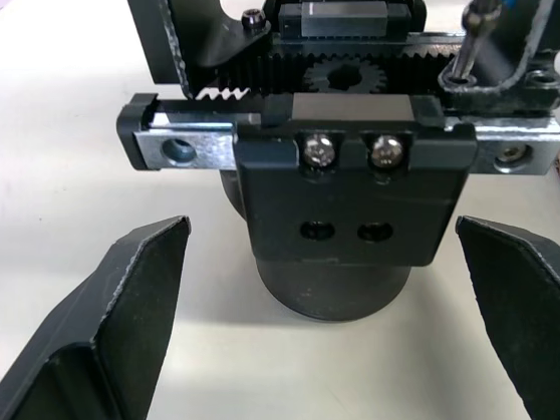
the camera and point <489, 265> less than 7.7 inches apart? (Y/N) Y
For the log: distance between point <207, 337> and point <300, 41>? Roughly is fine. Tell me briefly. The distance is about 3 inches.
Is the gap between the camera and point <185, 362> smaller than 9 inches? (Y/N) Y
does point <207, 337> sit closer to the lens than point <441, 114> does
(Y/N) N
